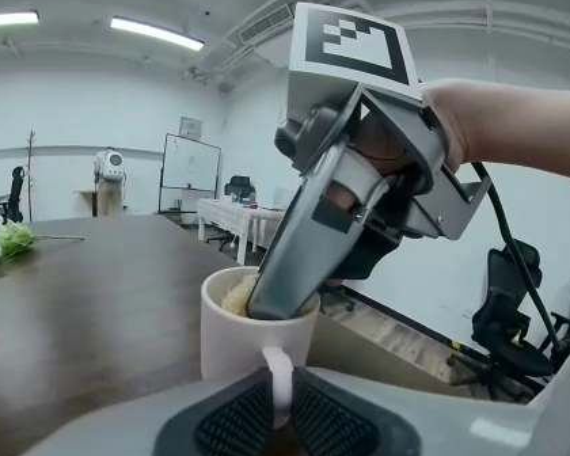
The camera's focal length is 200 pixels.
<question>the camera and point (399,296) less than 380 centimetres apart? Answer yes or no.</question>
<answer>Yes.</answer>
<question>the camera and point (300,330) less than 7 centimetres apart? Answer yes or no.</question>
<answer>No.</answer>
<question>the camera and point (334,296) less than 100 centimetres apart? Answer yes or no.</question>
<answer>No.</answer>
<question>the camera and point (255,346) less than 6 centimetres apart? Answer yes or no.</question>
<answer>No.</answer>
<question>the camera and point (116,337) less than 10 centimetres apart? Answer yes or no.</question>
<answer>No.</answer>
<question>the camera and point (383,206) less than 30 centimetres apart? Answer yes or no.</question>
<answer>Yes.</answer>
